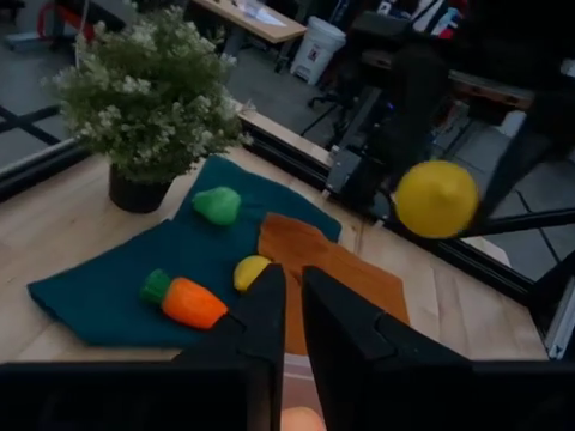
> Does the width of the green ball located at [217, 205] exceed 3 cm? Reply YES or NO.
YES
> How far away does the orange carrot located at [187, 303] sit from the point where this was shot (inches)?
Roughly 13.9 in.
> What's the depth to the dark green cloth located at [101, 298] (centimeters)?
Close to 34.6 cm.
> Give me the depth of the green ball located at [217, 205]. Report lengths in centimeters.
I'd say 48.1 cm.
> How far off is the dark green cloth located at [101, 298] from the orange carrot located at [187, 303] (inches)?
~3.0 in
